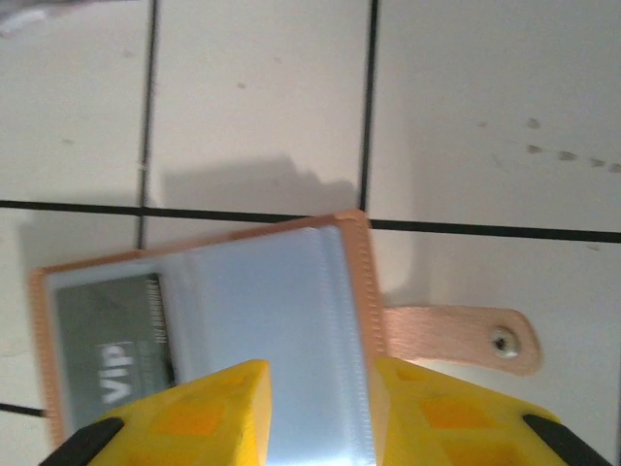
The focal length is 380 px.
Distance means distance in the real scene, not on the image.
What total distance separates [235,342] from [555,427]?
0.399ft

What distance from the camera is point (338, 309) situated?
0.151 m

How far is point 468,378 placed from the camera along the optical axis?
14.8cm

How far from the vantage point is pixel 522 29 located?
145mm

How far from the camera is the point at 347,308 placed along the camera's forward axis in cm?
15.1

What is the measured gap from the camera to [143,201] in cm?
17.4

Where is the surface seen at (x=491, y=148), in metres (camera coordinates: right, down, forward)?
(0.070, -0.034, 0.147)

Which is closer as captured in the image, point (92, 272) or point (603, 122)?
point (603, 122)

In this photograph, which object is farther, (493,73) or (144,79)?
(144,79)

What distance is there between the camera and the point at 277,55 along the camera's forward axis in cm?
16.3

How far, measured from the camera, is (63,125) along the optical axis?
0.182m

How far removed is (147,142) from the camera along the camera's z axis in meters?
0.174

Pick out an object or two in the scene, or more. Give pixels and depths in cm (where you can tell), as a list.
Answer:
- snap strap (456, 335): 14.6 cm
- grey card (107, 330): 16.7 cm
- clear sleeve (262, 291)

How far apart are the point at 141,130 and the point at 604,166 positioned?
0.190 metres

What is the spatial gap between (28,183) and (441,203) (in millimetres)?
193

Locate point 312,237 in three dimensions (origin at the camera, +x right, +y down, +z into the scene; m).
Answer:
(0.001, 0.000, 0.153)

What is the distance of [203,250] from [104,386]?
7.6 cm
